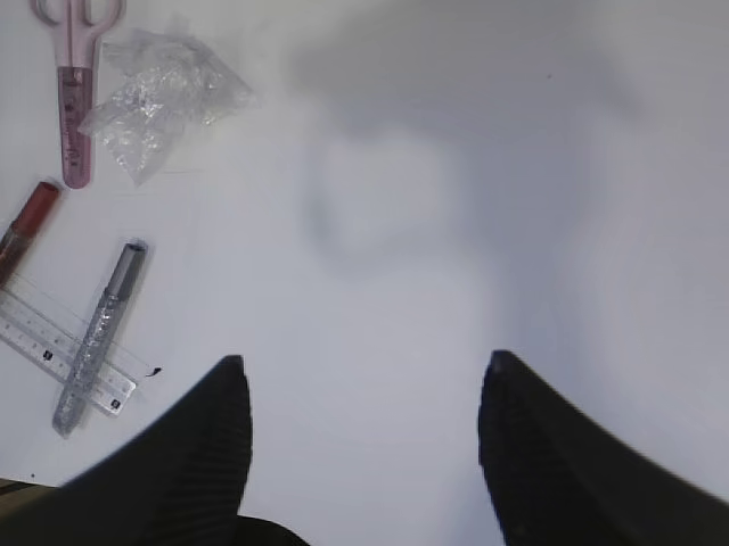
Prompt: Hooking the pink scissors located at (74, 34) and towing it leftward across the picture would take it which way, toward the centre or away from the centre? Format: JSON
Response: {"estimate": "away from the centre"}

Prompt: If the camera rolled a half turn around its lens axis, which side of the image would the pink scissors located at (74, 34) be on, right or left? Format: JSON
Response: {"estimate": "right"}

